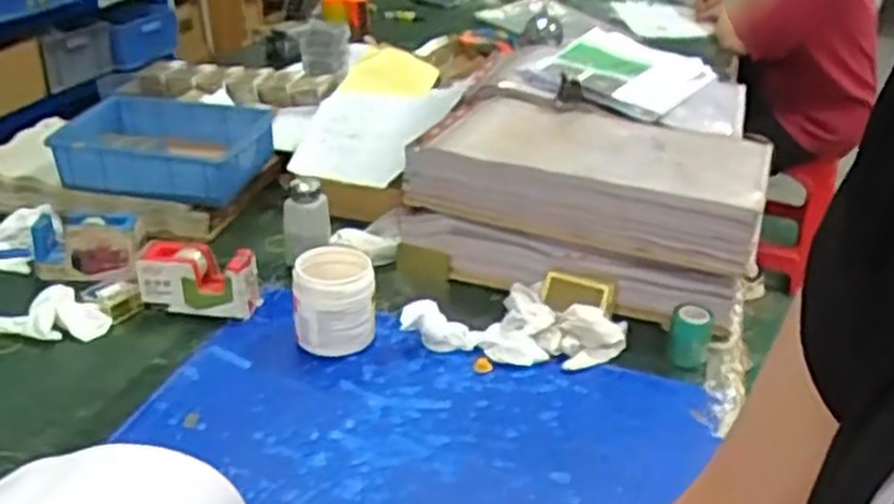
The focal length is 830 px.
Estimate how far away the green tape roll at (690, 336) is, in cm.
100.8
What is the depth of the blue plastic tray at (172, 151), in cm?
127.1
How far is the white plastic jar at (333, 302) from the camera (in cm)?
98.8
